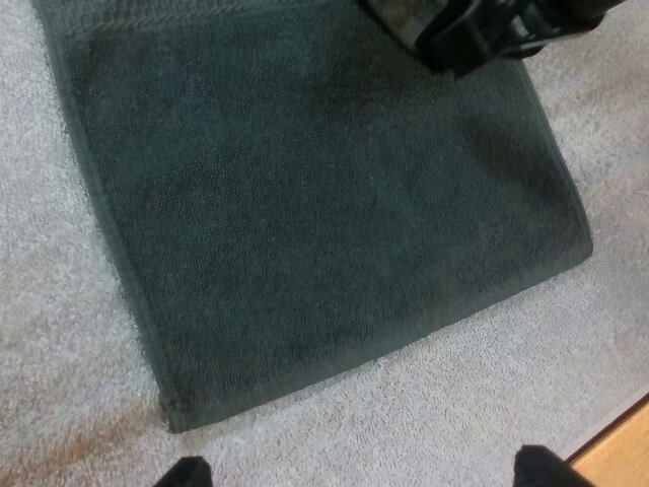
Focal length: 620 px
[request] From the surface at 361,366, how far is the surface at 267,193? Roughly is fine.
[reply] 12 cm
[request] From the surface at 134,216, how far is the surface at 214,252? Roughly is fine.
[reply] 5 cm
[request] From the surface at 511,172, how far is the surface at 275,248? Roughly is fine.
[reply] 18 cm
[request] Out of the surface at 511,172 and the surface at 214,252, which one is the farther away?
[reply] the surface at 511,172
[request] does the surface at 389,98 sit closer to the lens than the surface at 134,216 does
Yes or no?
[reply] no
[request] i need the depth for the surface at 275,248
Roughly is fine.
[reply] 36 cm
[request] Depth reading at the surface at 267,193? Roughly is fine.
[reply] 36 cm
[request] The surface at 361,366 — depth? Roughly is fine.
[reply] 37 cm
